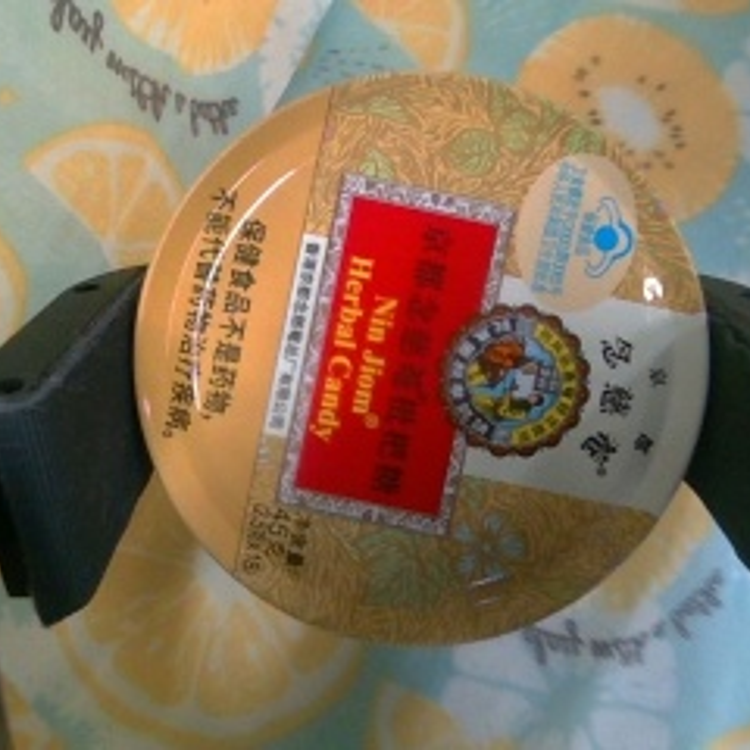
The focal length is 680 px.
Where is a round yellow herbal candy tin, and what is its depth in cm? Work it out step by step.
Location: (423, 326)
Endpoints: (421, 76), (421, 642)
Size in pixels = 642 - 76 = 566 px
Actual size: about 6.3 cm
Depth = focal length * actual size / size in pixels = 680 * 6.3 / 566 = 7.6 cm
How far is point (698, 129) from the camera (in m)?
0.14
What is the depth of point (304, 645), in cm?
11.0
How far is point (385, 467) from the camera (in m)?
0.07
